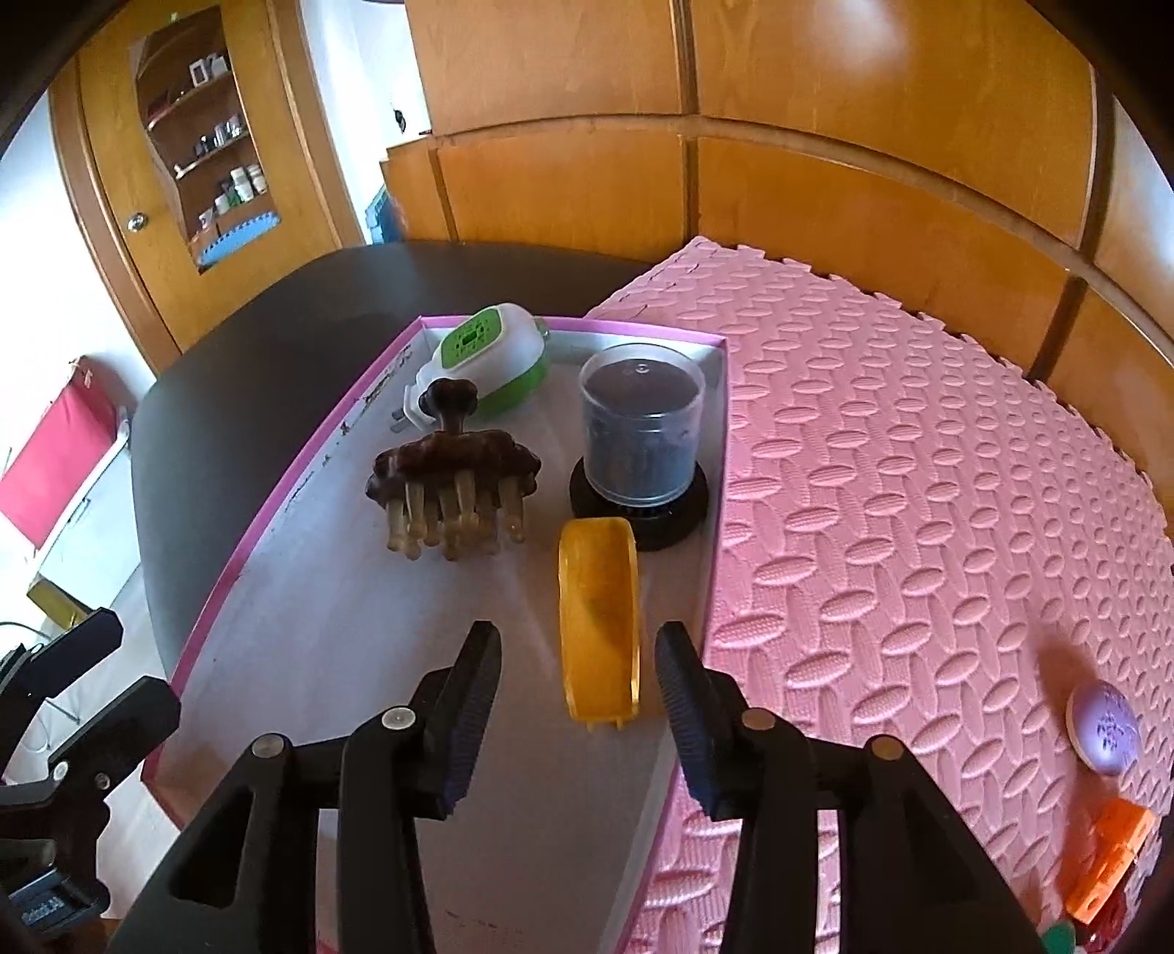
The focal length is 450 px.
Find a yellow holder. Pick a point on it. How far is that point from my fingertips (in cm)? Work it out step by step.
Where the fingertips would meet: pixel (582, 637), depth ≈ 12.9 cm
Yellow holder: pixel (596, 551), depth ≈ 14.5 cm
Ahead = object depth − fingertip depth = 14.5 − 12.9 = 1.6 cm
Right of the fingertips ≈ 0.5 cm
Down from the fingertips ≈ -2.4 cm
Distance = √(ahead² + right² + down²) = √(1.6² + 0.5² + (-2.4)²) = 2.9 cm
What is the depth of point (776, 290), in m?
0.303
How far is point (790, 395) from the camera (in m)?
0.229
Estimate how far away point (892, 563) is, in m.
0.164
